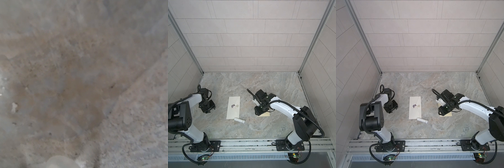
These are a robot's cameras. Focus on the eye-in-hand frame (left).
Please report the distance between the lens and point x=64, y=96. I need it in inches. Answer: Close to 3 inches.
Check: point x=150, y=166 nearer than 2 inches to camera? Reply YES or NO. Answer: NO
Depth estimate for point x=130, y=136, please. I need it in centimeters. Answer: About 9 centimeters from the camera.
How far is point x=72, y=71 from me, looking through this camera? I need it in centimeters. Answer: That's 7 centimeters.
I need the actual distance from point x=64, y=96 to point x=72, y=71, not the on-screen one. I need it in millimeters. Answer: Straight line: 12 millimeters.
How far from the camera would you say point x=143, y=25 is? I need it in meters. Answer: Around 0.07 meters.
